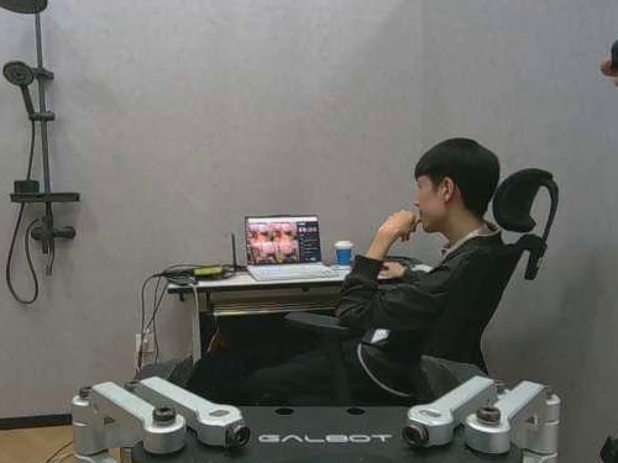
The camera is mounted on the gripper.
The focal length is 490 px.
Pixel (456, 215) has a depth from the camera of 4.2 ft.
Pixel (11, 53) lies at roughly 7.0 ft from the camera.
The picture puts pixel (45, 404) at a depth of 7.2 ft.
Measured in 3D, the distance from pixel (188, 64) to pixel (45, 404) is 5.8 ft.
